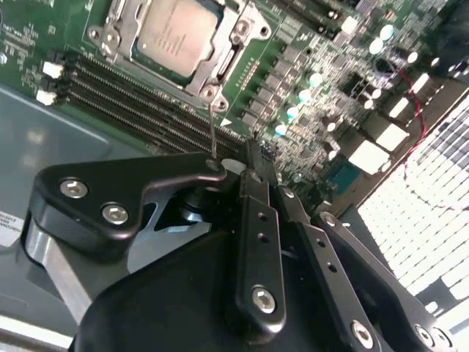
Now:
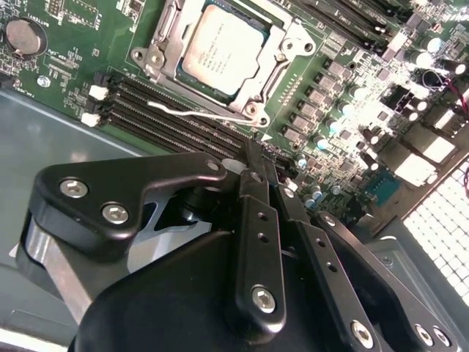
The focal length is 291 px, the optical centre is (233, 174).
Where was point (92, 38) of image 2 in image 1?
[48, 15]
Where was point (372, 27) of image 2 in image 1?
[326, 12]
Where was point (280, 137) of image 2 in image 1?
[239, 122]
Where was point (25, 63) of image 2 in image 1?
out of view
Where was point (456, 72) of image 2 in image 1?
[409, 60]
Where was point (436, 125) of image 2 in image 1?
[391, 113]
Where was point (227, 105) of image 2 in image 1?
[184, 87]
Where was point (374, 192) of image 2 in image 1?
[335, 181]
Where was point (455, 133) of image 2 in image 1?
[409, 121]
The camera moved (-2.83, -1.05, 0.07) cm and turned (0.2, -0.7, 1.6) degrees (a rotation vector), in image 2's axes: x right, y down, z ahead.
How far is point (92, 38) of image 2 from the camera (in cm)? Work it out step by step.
Same point in image 1: (48, 15)
Lens distortion: small
Corrected for the turn = (48, 15) rotated by (-0.2, 0.7, -1.6) degrees = (49, 23)
Shift in x = 49 - 92 = -43 px
Pixels from centre = 49 - 233 = -184 px
Depth = (focal length * move right - pixels from centre * move ahead) / shift = (291 * (-2.83) - (-184) * 0.07) / (-43) = (-823.53 - (-12.88)) / (-43) = -810.65 / (-43) = 18.9 cm
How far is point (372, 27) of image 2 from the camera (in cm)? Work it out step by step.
Same point in image 1: (326, 12)
Lens distortion: small
Corrected for the turn = (326, 12) rotated by (-0.2, 0.7, -1.6) degrees = (325, 10)
Shift in x = 325 - 372 = -47 px
Pixels from centre = 325 - 233 = 92 px
Depth = (focal length * move right - pixels from centre * move ahead) / shift = (291 * (-2.83) - 92 * 0.07) / (-47) = (-823.53 - 6.44) / (-47) = -829.97 / (-47) = 17.7 cm
